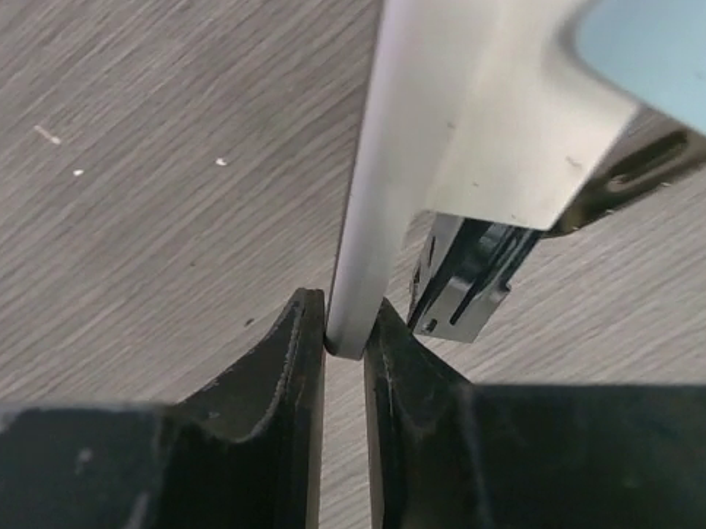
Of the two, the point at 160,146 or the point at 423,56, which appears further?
the point at 160,146

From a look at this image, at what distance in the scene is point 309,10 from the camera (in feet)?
0.616

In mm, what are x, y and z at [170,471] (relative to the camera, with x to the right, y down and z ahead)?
(-11, 13, 35)

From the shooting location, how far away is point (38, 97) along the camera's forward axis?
207mm

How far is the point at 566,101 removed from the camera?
63 millimetres

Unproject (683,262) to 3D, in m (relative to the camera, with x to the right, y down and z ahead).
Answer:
(0.111, -0.001, 0.192)

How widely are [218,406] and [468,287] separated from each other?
0.059 meters

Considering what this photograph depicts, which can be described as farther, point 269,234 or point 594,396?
point 269,234

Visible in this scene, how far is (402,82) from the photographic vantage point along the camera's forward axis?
62 mm

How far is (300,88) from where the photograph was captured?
194 millimetres

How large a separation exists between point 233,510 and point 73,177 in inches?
7.61

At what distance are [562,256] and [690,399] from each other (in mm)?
170

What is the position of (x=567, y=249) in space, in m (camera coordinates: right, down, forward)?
(0.073, -0.005, 0.195)

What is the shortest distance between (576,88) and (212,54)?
0.531ft

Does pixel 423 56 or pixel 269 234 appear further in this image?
pixel 269 234

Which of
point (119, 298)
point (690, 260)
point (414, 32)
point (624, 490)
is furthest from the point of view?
point (119, 298)

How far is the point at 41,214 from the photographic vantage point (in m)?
0.217

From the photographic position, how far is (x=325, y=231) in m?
0.205

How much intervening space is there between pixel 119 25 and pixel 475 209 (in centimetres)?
17.3

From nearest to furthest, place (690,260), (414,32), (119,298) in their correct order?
(414,32), (690,260), (119,298)

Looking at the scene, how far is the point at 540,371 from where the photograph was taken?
8.16 inches

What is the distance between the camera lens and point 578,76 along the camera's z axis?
60 millimetres

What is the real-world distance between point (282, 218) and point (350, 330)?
100mm
